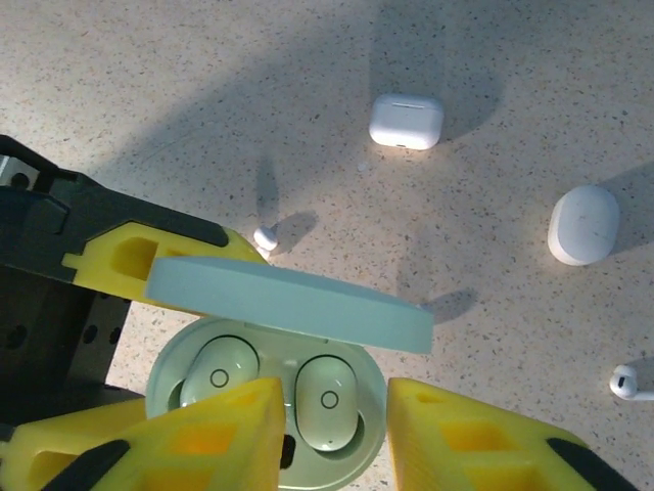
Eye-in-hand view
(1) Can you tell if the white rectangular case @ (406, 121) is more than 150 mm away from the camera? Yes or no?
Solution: Yes.
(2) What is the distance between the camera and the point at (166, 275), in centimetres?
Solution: About 7.3 cm.
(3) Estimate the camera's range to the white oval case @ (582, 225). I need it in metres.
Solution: About 0.286 m.
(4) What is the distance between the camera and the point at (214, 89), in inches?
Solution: About 14.9 in.
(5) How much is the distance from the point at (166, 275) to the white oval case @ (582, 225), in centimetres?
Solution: About 30.2 cm.
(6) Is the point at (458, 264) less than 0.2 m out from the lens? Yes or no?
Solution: No.
